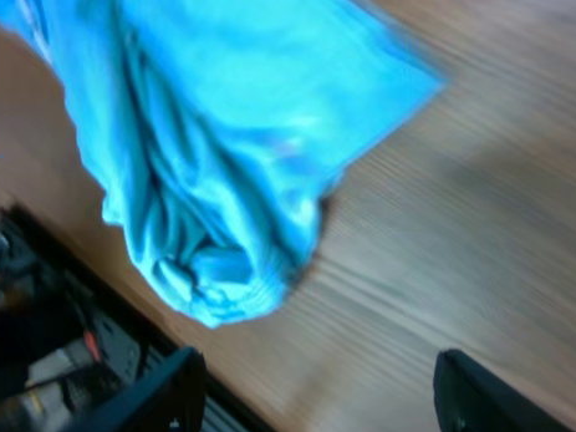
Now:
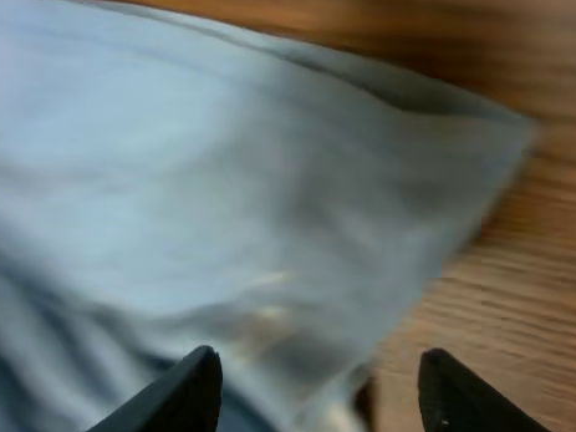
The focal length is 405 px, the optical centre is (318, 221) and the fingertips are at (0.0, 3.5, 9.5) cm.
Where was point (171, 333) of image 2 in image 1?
[235, 138]
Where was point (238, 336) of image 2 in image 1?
[271, 147]
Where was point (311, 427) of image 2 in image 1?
[291, 202]
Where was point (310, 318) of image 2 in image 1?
[312, 148]
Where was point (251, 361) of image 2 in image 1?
[273, 161]
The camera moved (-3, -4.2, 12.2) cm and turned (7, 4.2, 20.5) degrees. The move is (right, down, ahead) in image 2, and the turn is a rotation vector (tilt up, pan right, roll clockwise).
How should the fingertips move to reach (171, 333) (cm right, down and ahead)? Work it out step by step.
In image 1: (235, 138)
Lens distortion: small
Without the rotation = (235, 138) rotated by (-7, -4.2, -20.5) degrees = (190, 226)
Parallax in y = 226 − 333 = -107 px
Pixels from centre = 226 − 221 = 5 px
Depth = (focal length × move down − pixels from centre × move ahead) / parallax = (405 × (-4.2) − 5 × 12.2) / (-107) = (-1701 − 61) / (-107) = -1762 / (-107) = 16.5 cm
Right of the camera = (x − centre x) × depth / focal length = (171 − 318) × 16.5 / 405 = -6.0 cm
Down from the camera = (y − centre y) × depth / focal length = (333 − 221) × 16.5 / 405 = 4.6 cm
From the fingertips = (right, down, depth) − fingertips = (-6.0, 4.6, 16.5) − (0.0, 3.5, 9.5) = (-6.0, 1.1, 7.0) cm
Is that point where the fingertips would close? no
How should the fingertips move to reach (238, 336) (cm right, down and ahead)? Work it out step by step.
In image 1: (271, 147)
Lens distortion: small
Without the rotation = (271, 147) rotated by (-7, -4.2, -20.5) degrees = (228, 222)
Parallax in y = 222 − 336 = -114 px
Pixels from centre = 222 − 221 = 1 px
Depth = (focal length × move down − pixels from centre × move ahead) / parallax = (405 × (-4.2) − 1 × 12.2) / (-114) = (-1701 − 12.2) / (-114) = -1713.2 / (-114) = 15.0 cm
Right of the camera = (x − centre x) × depth / focal length = (238 − 318) × 15.0 / 405 = -3.0 cm
Down from the camera = (y − centre y) × depth / focal length = (336 − 221) × 15.0 / 405 = 4.3 cm
From the fingertips = (right, down, depth) − fingertips = (-3.0, 4.3, 15.0) − (0.0, 3.5, 9.5) = (-3.0, 0.8, 5.5) cm
Is that point where the fingertips would close? no
